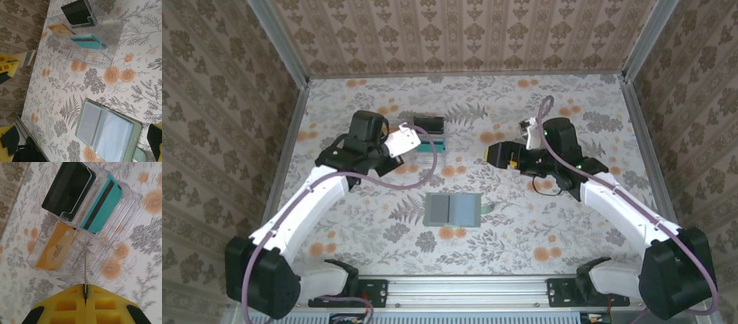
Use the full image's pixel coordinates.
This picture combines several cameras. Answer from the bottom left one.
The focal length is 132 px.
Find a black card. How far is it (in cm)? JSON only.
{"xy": [68, 189], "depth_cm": 20.4}
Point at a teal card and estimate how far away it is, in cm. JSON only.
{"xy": [102, 204], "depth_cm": 21.8}
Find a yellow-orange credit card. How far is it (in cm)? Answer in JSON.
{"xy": [55, 250], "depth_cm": 23.1}
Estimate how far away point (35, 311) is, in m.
0.060
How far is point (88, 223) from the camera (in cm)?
22.0
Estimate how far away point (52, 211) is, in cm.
21.0
